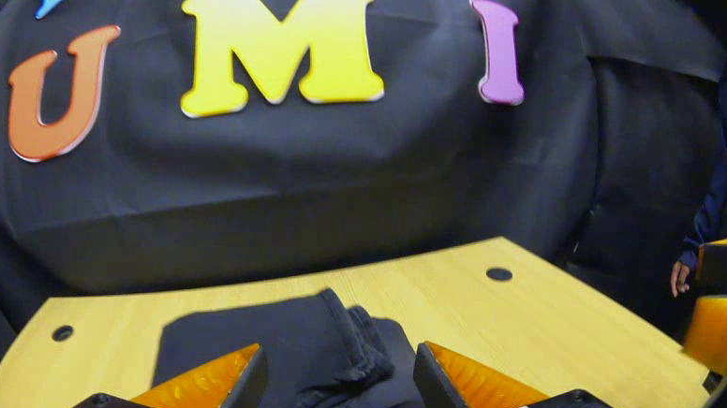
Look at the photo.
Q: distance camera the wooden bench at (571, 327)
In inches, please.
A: 15.8 inches
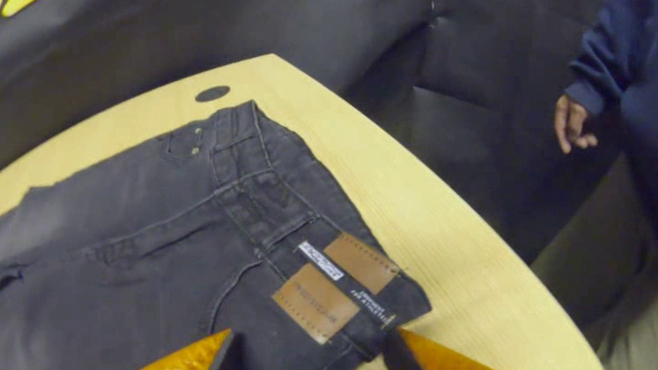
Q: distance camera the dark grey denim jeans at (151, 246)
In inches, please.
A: 7.4 inches
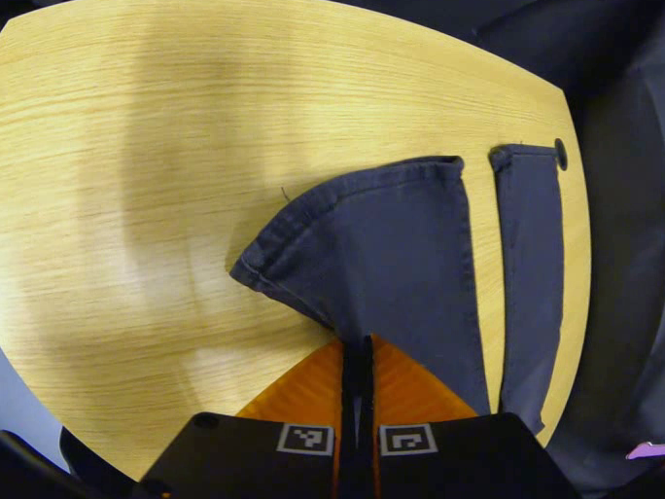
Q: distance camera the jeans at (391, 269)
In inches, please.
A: 7.5 inches
